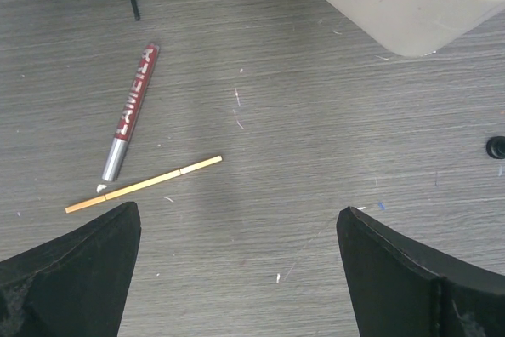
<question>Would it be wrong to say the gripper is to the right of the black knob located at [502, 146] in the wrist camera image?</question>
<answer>yes</answer>
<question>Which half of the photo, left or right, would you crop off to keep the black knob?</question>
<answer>left</answer>
